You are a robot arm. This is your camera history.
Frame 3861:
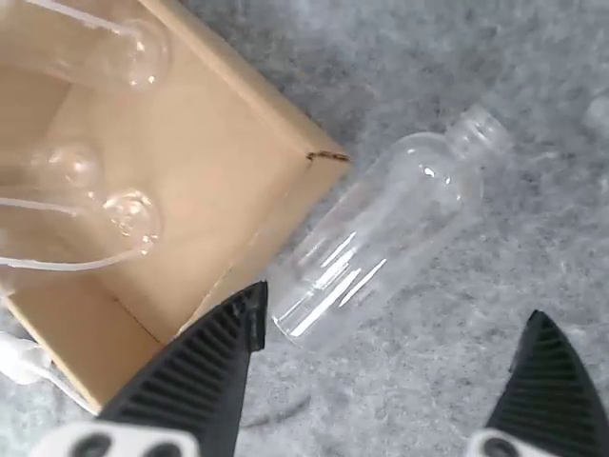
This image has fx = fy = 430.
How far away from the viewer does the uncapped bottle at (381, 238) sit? Relative to the camera, the uncapped bottle at (381, 238) sits at a depth of 19.8 centimeters.
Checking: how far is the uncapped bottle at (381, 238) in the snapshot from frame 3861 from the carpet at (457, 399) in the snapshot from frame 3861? The direct distance between the uncapped bottle at (381, 238) in the snapshot from frame 3861 and the carpet at (457, 399) in the snapshot from frame 3861 works out to 8.0 centimeters.
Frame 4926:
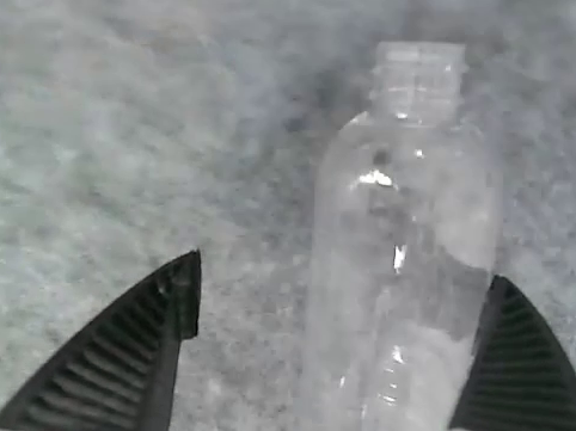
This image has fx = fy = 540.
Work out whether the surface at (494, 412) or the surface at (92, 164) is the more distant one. Of the surface at (494, 412) and the surface at (92, 164), the camera is farther from the surface at (92, 164).
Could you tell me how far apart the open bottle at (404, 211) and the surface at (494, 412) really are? The open bottle at (404, 211) and the surface at (494, 412) are 6.8 centimeters apart.
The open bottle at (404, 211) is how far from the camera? From the look of it, the open bottle at (404, 211) is 14.9 centimeters from the camera.
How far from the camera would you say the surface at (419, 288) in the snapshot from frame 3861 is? Relative to the camera, the surface at (419, 288) in the snapshot from frame 3861 sits at a depth of 19.5 centimeters.
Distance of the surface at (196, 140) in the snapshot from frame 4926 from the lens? The range from the camera to the surface at (196, 140) in the snapshot from frame 4926 is 14.2 centimeters.
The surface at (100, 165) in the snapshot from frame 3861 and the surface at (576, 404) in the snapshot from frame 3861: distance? As the crow flies, the surface at (100, 165) in the snapshot from frame 3861 to the surface at (576, 404) in the snapshot from frame 3861 is 24.5 centimeters.
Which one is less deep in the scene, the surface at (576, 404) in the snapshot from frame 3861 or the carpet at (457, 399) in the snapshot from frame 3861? Between the carpet at (457, 399) in the snapshot from frame 3861 and the surface at (576, 404) in the snapshot from frame 3861, the nearer to the camera turns out to be the surface at (576, 404) in the snapshot from frame 3861.
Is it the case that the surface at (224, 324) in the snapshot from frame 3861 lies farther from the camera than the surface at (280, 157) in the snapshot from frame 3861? no
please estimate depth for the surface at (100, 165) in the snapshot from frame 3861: From the look of it, the surface at (100, 165) in the snapshot from frame 3861 is 24.7 centimeters from the camera.
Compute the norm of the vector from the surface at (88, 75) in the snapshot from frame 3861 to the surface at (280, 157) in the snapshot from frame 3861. A string stretched from the surface at (88, 75) in the snapshot from frame 3861 to the surface at (280, 157) in the snapshot from frame 3861 would measure 12.0 centimeters.
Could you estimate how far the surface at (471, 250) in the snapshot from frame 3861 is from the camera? Looking through the camera, the surface at (471, 250) in the snapshot from frame 3861 is about 18.3 centimeters away.
